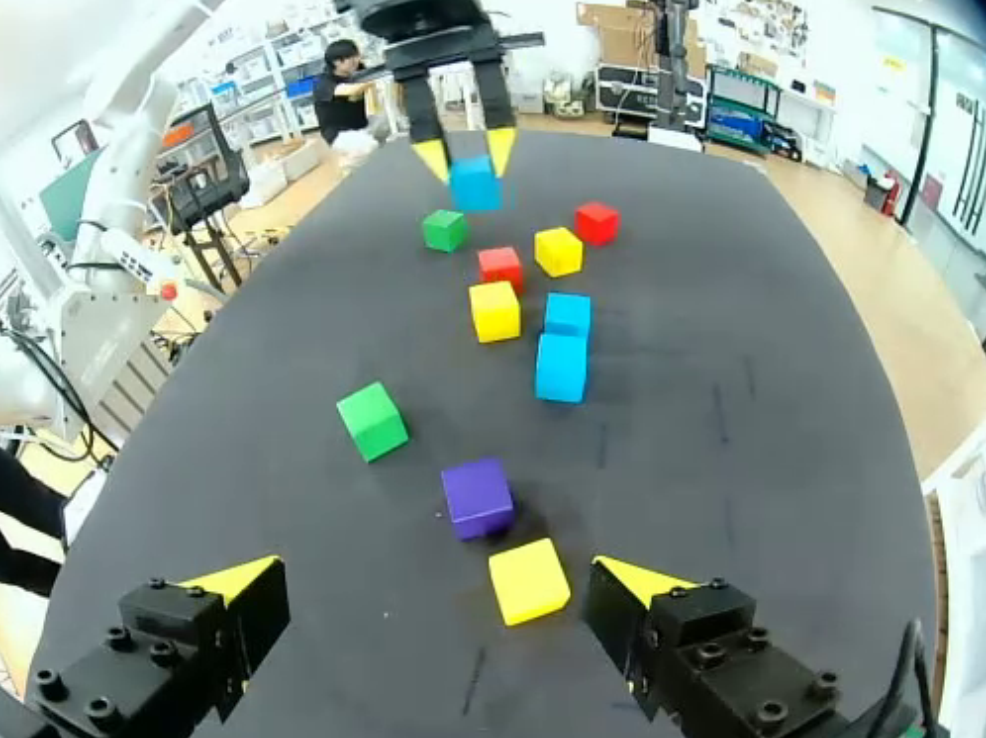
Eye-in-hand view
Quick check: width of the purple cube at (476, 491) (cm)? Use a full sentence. The span of the purple cube at (476, 491) from edge to edge is 3.0cm.
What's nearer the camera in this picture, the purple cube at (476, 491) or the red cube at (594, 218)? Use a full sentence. Checking the purple cube at (476, 491) against the red cube at (594, 218), the one with less depth is the purple cube.
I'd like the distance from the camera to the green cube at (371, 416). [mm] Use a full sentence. From the viewpoint of this photo, the green cube at (371, 416) is 236mm away.
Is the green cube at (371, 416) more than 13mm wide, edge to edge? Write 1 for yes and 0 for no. 1
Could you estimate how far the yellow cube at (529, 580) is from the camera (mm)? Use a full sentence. Seen from the camera, the yellow cube at (529, 580) lies at a depth of 171mm.
